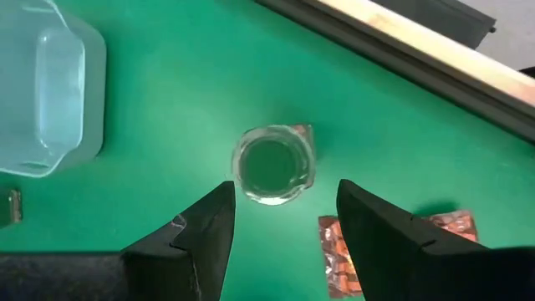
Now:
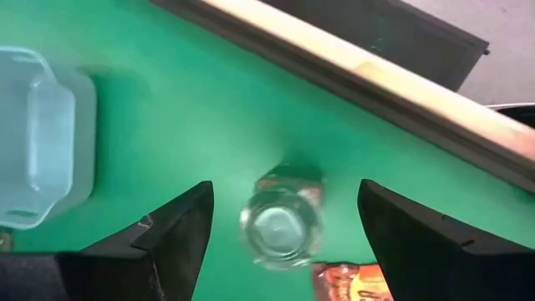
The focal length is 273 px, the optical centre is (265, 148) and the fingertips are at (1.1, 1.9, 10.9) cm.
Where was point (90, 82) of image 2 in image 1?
[101, 36]
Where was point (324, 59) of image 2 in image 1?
[337, 11]
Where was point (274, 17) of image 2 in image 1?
out of view
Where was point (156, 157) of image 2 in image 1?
[163, 116]
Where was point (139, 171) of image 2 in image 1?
[147, 131]
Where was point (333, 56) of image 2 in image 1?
[346, 8]
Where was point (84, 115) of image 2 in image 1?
[95, 69]
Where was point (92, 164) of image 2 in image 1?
[101, 121]
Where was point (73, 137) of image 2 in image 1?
[84, 93]
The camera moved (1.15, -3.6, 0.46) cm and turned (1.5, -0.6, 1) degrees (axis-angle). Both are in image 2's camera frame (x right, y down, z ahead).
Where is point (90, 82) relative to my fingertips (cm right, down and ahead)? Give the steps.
Match in image 1: (101, 36)
Lens distortion: small
Corrected for the turn = (101, 36) rotated by (-1.5, 0.6, -1) degrees = (105, 48)
Disparity in y = 48 - 82 = -34 px
Pixels from centre = 48 - 148 = -100 px
Depth = (focal length × move down - pixels from centre × move ahead) / disparity = (273 × (-3.6) - (-100) × 0.46) / (-34) = (-982.8 - (-46)) / (-34) = -936.8 / (-34) = 27.6 cm
Right of the camera ≈ -17.9 cm
Down from the camera ≈ -6.8 cm
Offset = (right, down, depth) - fingertips = (-17.9, -6.8, 27.6) - (1.1, 1.9, 10.9) = (-19.0, -8.7, 16.7) cm
Between the fingers? no
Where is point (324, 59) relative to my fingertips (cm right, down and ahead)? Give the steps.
Match in image 1: (337, 11)
Lens distortion: small
Corrected for the turn = (337, 11) rotated by (-1.5, 0.6, -1) degrees = (337, 18)
Disparity in y = 18 - 59 = -41 px
Pixels from centre = 18 - 148 = -130 px
Depth = (focal length × move down - pixels from centre × move ahead) / disparity = (273 × (-3.6) - (-130) × 0.46) / (-41) = (-982.8 - (-59.8)) / (-41) = -923 / (-41) = 22.5 cm
Right of the camera = (x - centre x) × depth / focal length = (324 - 265) × 22.5 / 273 = 4.9 cm
Down from the camera = (y - centre y) × depth / focal length = (59 - 148) × 22.5 / 273 = -7.3 cm
Offset = (right, down, depth) - fingertips = (4.9, -7.3, 22.5) - (1.1, 1.9, 10.9) = (3.8, -9.2, 11.6) cm
Between the fingers? no
